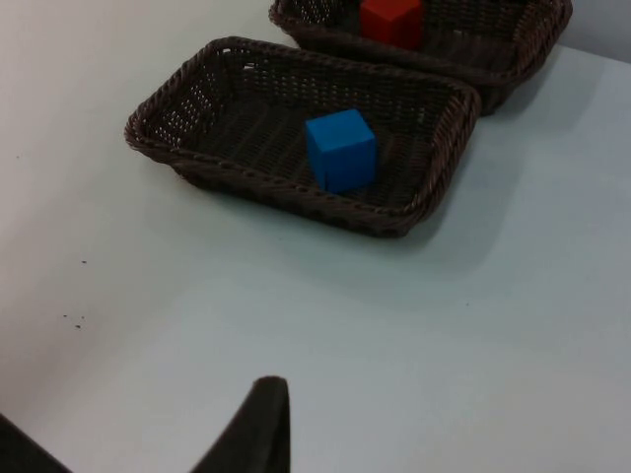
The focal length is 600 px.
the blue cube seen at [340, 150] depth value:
20.1 in
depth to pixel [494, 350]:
17.6 in
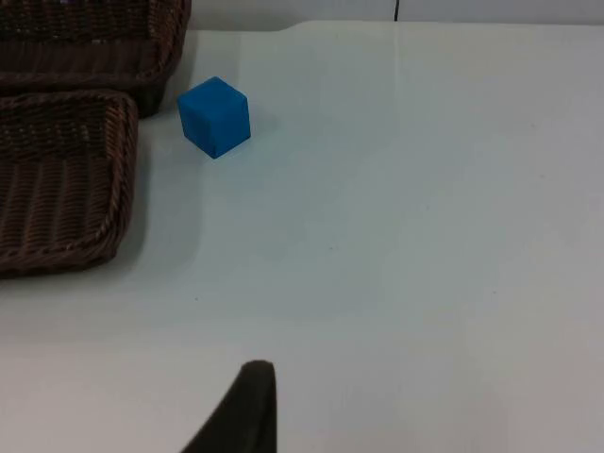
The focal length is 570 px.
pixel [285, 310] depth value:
17.9 in
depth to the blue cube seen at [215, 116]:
21.1 in
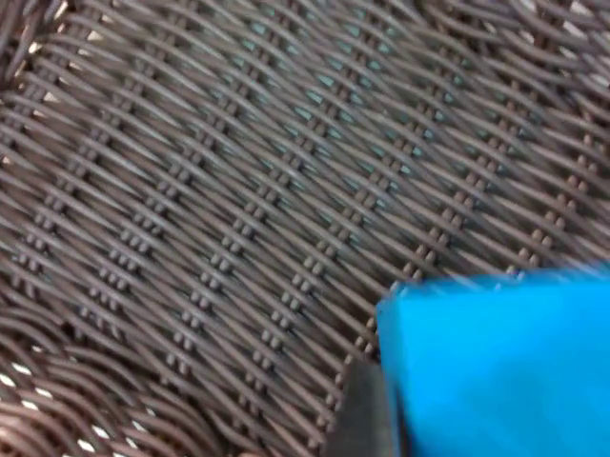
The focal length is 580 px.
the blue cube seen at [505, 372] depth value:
3.5 in
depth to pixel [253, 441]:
5.7 in
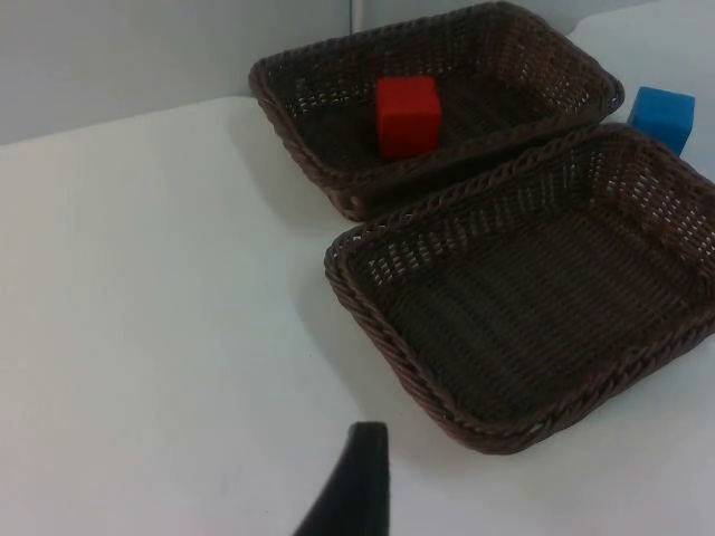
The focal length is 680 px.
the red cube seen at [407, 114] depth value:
22.3 in
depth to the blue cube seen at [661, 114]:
23.5 in
